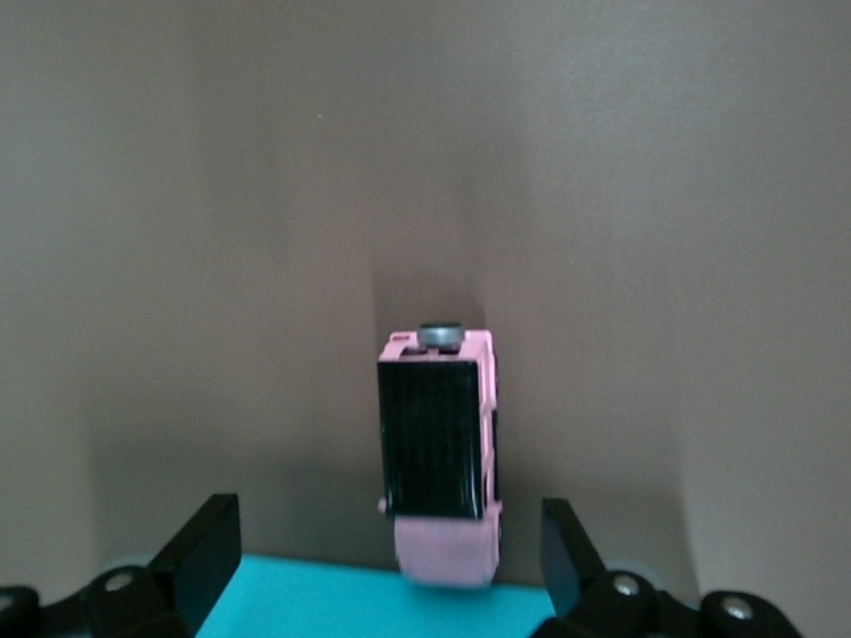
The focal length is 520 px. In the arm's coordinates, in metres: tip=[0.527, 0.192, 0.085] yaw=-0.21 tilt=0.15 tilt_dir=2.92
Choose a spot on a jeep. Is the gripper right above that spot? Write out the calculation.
Jeep: pixel (439, 452)
Spot straight below the gripper: (407, 480)
Error right in the image ≈ 0.012 m
Error up in the image ≈ 0.011 m
Image right, in the arm's axes = (cos(yaw), sin(yaw)) = (cos(-0.21), sin(-0.21)) = (0.978, -0.208)
Image up, in the arm's axes = (-sin(yaw), cos(yaw)) = (0.208, 0.978)
Move = error right × image right + error up × image up = 0.012 × (0.978, -0.208) + 0.011 × (0.208, 0.978) = (0.014, 0.008) m
Goal = tip + move = (0.527, 0.192) + (0.014, 0.008) = (0.541, 0.200) m
Length of the move = √(0.014² + 0.008²) = 0.016 m
Lined up (within 0.02 m)? 0.016 < 0.02, so yes
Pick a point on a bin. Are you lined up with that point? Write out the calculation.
Bin: pixel (331, 600)
Spot straight below the gripper: (407, 480)
Error right in the image ≈ -0.041 m
Error up in the image ≈ -0.072 m
Image right, in the arm's axes = (cos(yaw), sin(yaw)) = (cos(-0.21), sin(-0.21)) = (0.978, -0.208)
Image up, in the arm's axes = (-sin(yaw), cos(yaw)) = (0.208, 0.978)
Move = error right × image right + error up × image up = -0.041 × (0.978, -0.208) + (-0.072) × (0.208, 0.978) = (-0.055, -0.062) m
Goal = tip + move = (0.527, 0.192) + (-0.055, -0.062) = (0.472, 0.130) m
Length of the move = √((-0.055)² + (-0.062)²) = 0.083 m
Lined up (within 0.02 m)? 0.083 ≥ 0.02, so no
